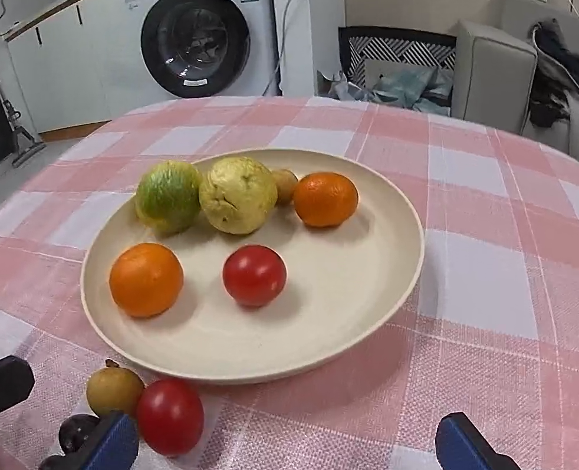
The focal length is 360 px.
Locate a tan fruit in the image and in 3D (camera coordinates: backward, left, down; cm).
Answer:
(113, 390), at (-12.8, 7.5, 6.2)

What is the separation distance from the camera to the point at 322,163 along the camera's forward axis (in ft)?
0.86

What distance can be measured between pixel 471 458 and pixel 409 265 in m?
0.11

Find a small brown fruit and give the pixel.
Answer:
[285,185]

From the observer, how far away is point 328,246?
21.7 cm

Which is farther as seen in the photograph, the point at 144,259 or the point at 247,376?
the point at 144,259

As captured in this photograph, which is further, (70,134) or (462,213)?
(70,134)

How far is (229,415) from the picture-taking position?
0.460 ft

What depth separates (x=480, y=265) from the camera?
20.4 cm

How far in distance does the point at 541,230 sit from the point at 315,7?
124.3 centimetres

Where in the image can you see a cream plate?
[329, 316]

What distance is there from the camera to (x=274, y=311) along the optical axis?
0.597 feet

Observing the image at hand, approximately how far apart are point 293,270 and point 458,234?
11.7cm

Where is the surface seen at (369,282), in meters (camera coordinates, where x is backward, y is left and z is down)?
(-0.192, -0.043, 0.025)

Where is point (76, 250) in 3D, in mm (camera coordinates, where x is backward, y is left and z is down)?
(-249, 166, 4)

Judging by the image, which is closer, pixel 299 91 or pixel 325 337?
pixel 325 337

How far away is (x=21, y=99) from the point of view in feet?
5.90

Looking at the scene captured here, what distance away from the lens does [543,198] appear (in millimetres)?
267

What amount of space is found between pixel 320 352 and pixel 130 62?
1741mm

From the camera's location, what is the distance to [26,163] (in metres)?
1.83
